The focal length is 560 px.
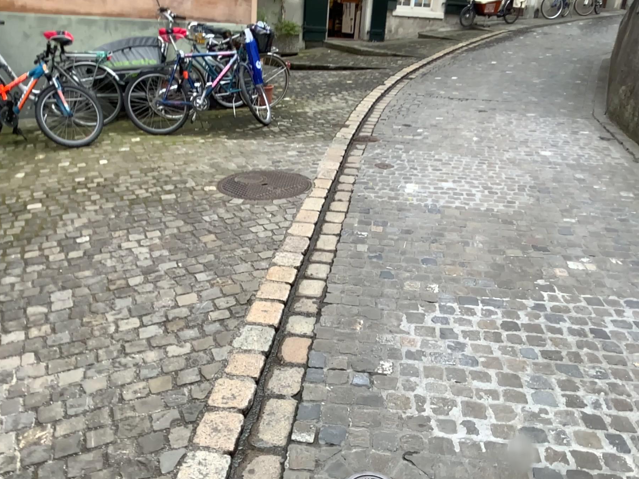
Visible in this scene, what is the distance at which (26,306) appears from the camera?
2744mm

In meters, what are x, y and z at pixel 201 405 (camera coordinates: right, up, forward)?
(-0.44, -0.61, 2.07)

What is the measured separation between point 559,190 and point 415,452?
3.33 metres

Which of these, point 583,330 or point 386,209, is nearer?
point 583,330

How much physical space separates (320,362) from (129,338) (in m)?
0.85

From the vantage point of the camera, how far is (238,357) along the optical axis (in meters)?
2.34

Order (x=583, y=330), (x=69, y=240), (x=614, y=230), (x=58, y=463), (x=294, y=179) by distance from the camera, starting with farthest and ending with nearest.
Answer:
(x=294, y=179), (x=614, y=230), (x=69, y=240), (x=583, y=330), (x=58, y=463)

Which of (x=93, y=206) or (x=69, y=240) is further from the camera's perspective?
(x=93, y=206)

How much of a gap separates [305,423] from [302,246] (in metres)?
1.49

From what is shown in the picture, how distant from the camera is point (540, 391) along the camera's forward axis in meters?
2.26

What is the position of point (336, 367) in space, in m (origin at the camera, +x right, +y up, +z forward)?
(0.07, -0.54, 2.36)

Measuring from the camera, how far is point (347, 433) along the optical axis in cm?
201

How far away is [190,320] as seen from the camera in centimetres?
260

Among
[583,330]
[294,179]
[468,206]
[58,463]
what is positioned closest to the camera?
[58,463]

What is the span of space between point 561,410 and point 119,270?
90.5 inches

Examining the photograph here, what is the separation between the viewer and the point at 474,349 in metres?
2.52

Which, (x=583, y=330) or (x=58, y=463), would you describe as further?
(x=583, y=330)

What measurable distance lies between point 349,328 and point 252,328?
1.51 ft

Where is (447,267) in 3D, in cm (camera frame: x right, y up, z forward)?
(75, -16, 327)

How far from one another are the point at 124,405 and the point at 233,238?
60.9 inches

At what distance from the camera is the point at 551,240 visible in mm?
3661

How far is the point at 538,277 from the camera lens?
317cm

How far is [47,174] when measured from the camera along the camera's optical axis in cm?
490
